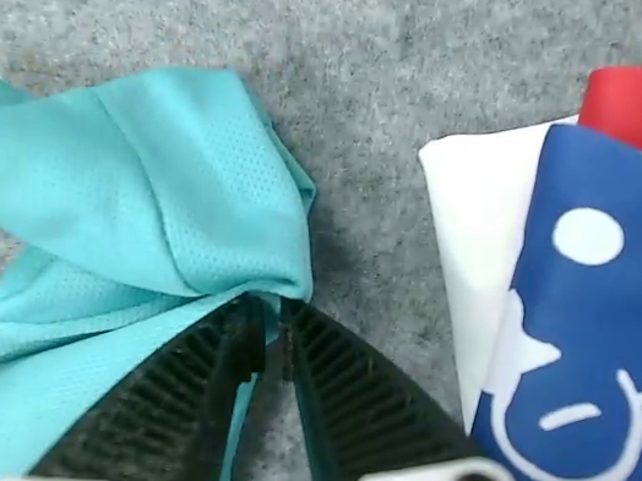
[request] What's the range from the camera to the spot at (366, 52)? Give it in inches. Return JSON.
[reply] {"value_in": 5.9}
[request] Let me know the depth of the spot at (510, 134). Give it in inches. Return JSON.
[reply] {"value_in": 5.3}
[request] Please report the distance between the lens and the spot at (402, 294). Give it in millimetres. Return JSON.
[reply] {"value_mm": 153}
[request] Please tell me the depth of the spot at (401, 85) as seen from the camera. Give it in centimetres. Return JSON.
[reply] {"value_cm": 15.1}
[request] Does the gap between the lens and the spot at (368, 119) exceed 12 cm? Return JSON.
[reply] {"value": true}
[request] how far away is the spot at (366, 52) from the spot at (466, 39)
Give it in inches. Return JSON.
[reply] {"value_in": 1.0}
